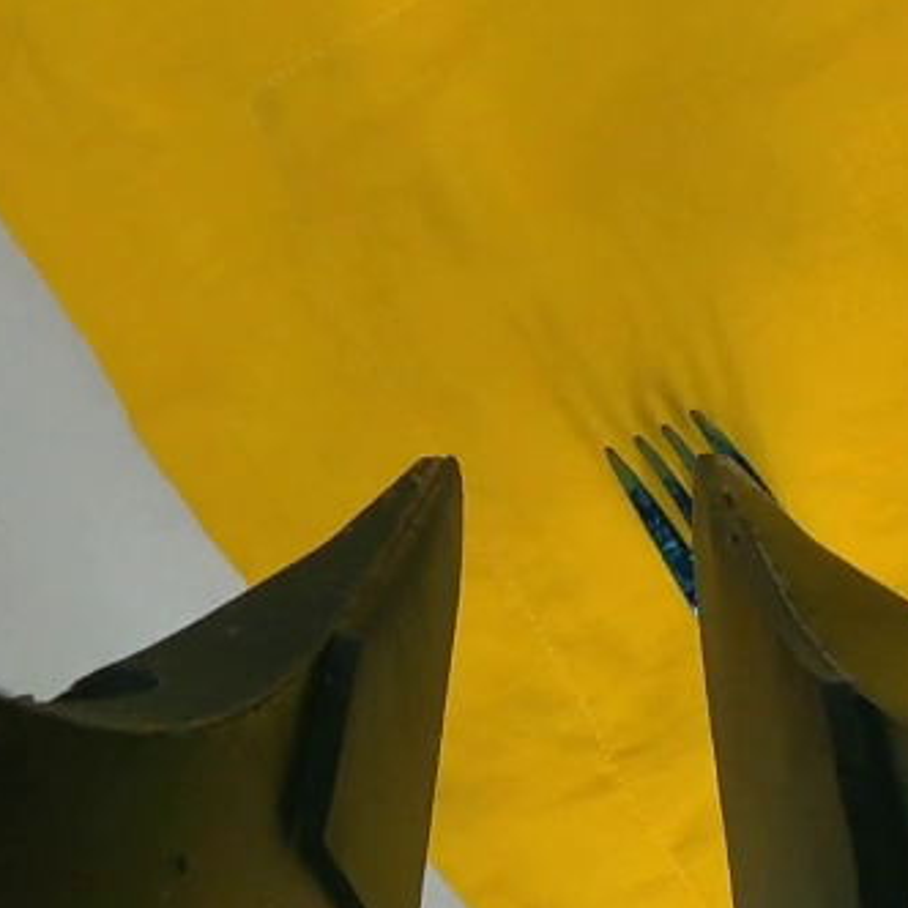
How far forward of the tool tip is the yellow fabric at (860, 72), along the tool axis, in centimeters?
6.2cm more.
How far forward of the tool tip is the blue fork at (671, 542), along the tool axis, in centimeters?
1.8cm more.
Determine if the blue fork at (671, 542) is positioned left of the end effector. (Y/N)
N.
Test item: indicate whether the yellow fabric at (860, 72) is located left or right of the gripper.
Hmm, right.
